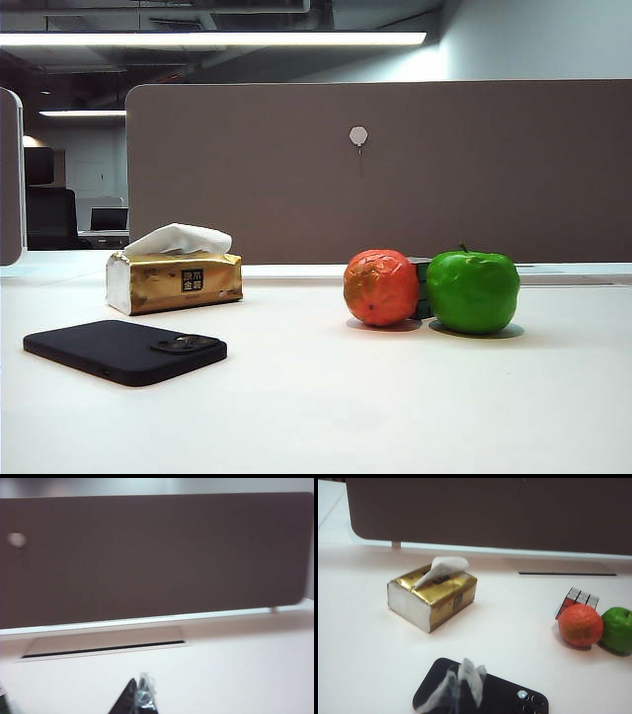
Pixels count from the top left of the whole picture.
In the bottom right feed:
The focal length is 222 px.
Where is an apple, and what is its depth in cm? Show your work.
Location: (617, 630)
Edges: (614, 607), (614, 654)
Apparent size = 654 - 607 = 47 px
True size ~ 8.7 cm
Depth = focal length * true size / apparent size = 222 * 8.7 / 47 = 41.1 cm
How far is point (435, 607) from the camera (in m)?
0.346
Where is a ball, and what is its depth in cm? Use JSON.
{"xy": [581, 625], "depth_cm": 37.1}
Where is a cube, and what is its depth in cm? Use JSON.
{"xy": [577, 601], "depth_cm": 43.2}
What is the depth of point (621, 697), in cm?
33.0
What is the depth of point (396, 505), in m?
0.534
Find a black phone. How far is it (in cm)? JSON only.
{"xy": [499, 696], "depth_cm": 28.4}
